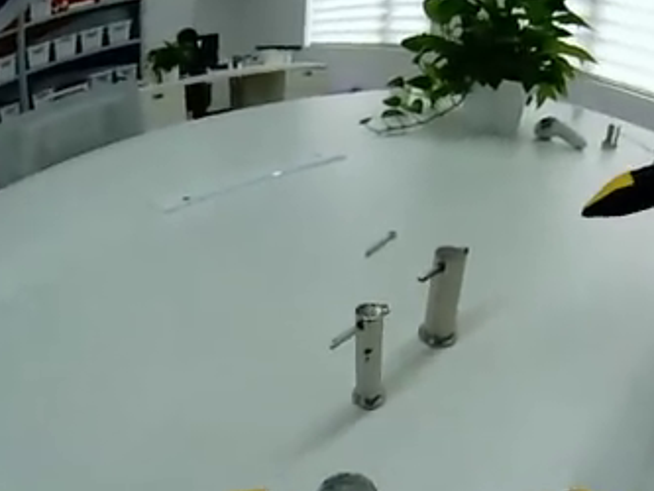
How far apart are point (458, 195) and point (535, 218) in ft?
0.326

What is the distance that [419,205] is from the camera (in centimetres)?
46.6

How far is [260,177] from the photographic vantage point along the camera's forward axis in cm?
56.6

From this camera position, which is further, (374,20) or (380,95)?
(374,20)

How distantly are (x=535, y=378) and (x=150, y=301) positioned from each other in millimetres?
294

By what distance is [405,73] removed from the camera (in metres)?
3.104

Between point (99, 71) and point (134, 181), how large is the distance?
4666 millimetres

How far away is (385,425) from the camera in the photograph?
205mm

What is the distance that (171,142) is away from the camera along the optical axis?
2.734 ft

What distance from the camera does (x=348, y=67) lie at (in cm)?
357.8

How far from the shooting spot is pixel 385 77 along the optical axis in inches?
129.07

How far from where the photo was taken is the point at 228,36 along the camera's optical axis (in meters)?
4.911

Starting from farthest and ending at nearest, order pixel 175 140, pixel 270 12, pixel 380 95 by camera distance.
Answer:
pixel 270 12 > pixel 380 95 > pixel 175 140

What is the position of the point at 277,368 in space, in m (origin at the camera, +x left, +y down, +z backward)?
(0.032, 0.074, -0.248)

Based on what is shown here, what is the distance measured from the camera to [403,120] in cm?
84.7

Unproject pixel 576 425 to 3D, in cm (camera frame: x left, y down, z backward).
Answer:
(-14.0, 10.0, -18.8)

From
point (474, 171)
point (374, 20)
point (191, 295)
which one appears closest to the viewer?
point (191, 295)

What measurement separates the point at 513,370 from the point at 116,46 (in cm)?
525.8

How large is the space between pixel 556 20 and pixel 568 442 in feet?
2.781

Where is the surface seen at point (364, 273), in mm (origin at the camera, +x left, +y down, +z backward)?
(-31, 23, -340)

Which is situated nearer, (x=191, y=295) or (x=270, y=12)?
(x=191, y=295)

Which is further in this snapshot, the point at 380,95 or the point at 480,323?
the point at 380,95

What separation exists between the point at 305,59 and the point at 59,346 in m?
4.234
